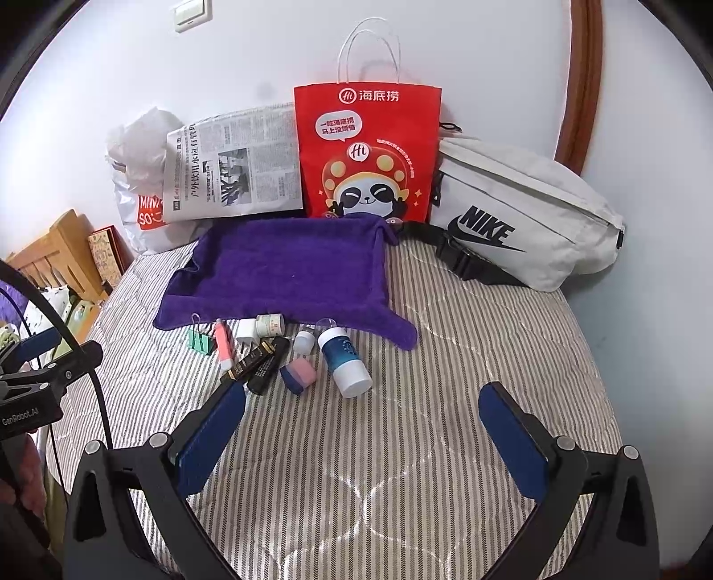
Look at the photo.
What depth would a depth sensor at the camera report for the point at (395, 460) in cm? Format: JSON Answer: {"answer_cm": 23.9}
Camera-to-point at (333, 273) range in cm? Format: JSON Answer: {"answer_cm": 42.2}
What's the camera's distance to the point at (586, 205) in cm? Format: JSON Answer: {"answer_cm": 26.3}
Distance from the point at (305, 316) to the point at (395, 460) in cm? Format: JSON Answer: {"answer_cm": 20.3}
